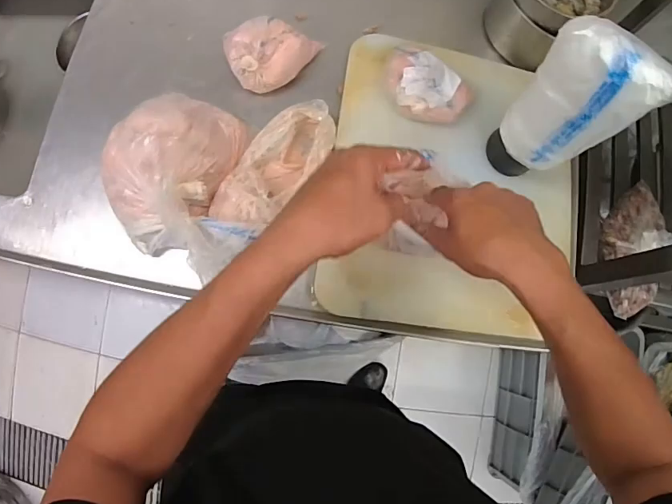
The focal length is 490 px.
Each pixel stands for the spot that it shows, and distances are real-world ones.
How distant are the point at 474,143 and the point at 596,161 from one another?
1.223 feet

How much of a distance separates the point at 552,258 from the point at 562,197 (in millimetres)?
320

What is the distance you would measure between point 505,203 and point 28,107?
1055 millimetres

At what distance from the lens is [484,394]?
1.485 metres

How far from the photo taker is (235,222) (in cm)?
58.0

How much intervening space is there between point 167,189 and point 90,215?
0.165 meters

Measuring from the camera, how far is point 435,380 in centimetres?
147.3

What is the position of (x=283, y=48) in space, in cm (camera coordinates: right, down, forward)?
(-7.0, -27.0, 61.5)

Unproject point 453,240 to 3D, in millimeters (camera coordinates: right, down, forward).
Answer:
(99, -9, 409)

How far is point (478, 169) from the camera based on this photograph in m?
0.648

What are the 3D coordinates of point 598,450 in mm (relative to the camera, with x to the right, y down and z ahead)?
(221, 169, 351)

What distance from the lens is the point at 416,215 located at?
501mm

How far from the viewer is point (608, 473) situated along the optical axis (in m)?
0.344

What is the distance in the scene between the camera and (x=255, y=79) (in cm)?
61.1

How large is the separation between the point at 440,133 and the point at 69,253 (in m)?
0.526

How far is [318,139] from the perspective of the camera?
0.608 meters

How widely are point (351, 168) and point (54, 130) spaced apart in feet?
1.643

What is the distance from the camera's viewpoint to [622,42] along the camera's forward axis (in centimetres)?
34.4
